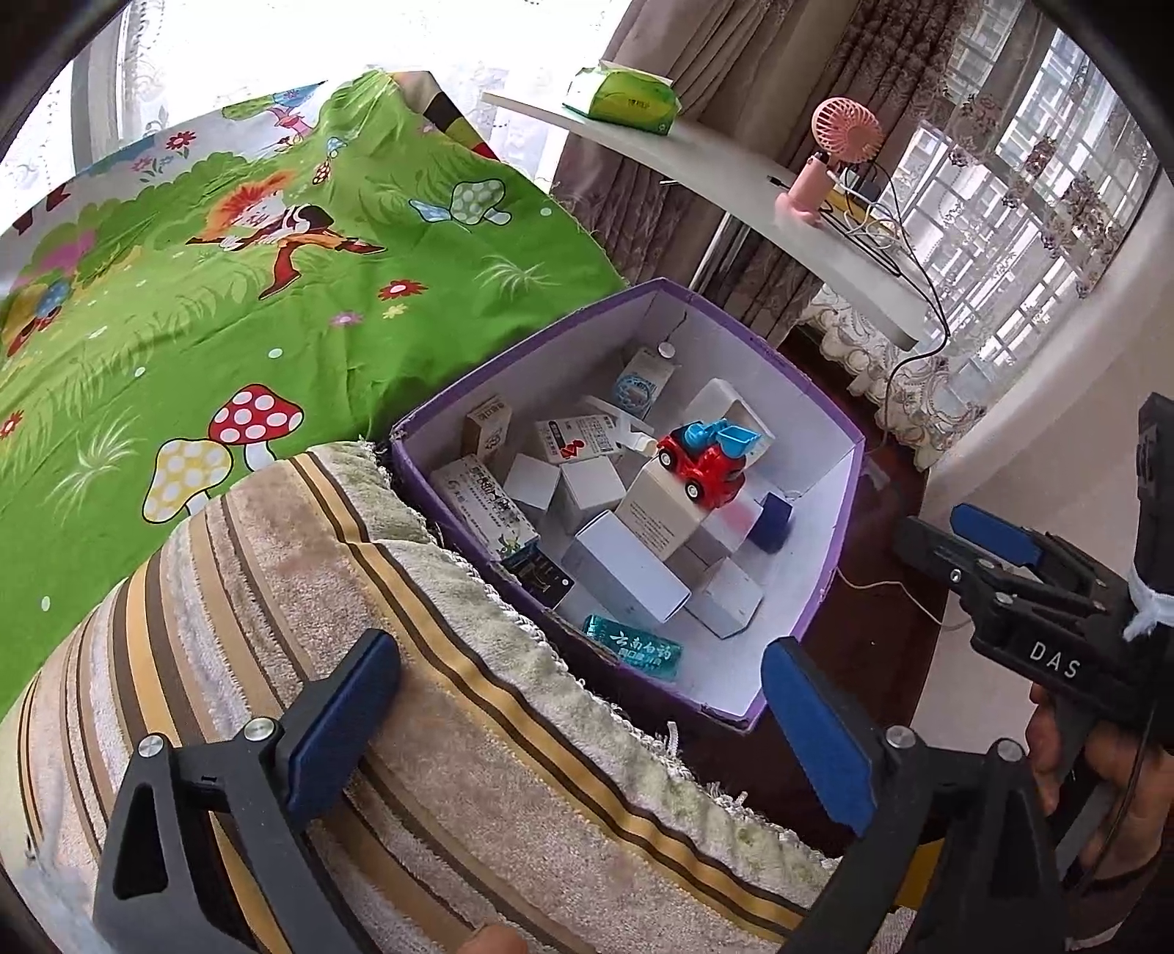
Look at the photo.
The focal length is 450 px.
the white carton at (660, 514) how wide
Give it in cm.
The white carton at (660, 514): about 5.1 centimeters.
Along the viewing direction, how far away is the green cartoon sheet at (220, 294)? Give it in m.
Around 0.251 meters.
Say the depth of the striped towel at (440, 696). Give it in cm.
Roughly 10.2 centimeters.
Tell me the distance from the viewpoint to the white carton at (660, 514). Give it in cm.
The depth is 28.6 centimeters.
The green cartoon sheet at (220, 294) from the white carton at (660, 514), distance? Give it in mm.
It comes to 390 millimeters.
